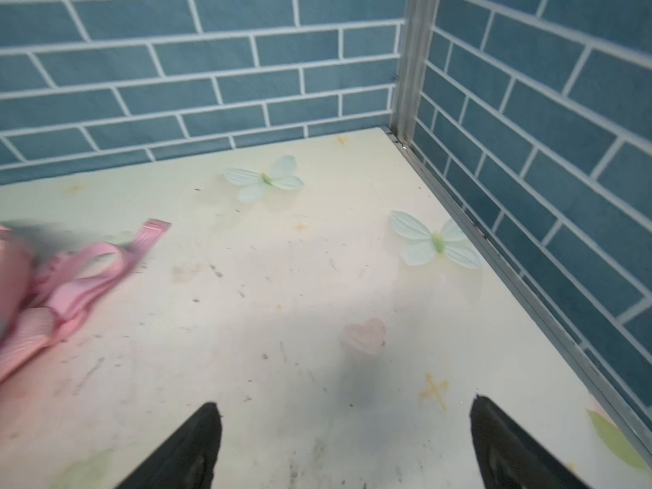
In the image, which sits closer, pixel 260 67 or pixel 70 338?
pixel 70 338

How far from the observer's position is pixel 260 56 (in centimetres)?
40.7

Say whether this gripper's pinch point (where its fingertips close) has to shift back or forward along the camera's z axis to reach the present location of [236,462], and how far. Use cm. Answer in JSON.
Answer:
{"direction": "forward", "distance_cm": 9.5}

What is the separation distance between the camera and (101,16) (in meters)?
0.344

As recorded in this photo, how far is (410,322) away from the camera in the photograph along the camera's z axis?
0.249 m

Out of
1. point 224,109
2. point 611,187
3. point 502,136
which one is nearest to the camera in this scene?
point 611,187

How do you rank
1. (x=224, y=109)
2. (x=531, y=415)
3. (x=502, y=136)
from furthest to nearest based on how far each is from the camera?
(x=224, y=109) > (x=502, y=136) > (x=531, y=415)

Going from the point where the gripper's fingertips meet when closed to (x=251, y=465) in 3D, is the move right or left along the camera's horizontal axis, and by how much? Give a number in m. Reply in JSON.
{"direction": "left", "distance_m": 0.055}

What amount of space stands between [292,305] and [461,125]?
13.10 inches

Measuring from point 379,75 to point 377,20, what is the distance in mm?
70

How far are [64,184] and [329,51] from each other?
1.355 feet

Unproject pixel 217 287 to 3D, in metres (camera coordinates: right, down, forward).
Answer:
(-0.108, 0.042, 0.282)

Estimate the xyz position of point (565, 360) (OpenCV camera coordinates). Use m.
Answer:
(0.207, 0.094, 0.221)

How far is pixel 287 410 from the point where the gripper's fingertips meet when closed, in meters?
0.136

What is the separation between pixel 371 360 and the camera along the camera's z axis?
228 mm

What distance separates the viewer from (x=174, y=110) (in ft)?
1.398

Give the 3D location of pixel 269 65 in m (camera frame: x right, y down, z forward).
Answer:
(-0.080, -0.245, 0.418)

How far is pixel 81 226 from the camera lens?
1.136ft

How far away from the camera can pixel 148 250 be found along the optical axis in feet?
1.045

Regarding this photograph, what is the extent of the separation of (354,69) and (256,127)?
18.1 cm

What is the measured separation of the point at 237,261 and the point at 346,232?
4.97 inches

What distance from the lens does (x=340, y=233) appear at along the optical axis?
32.6 centimetres

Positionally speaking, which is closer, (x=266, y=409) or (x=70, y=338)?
(x=266, y=409)

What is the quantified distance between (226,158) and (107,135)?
0.168 m

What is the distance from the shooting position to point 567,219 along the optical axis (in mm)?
261

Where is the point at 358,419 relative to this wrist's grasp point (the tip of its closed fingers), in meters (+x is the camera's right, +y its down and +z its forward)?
(0.020, 0.069, 0.108)

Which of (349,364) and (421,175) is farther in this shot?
(421,175)
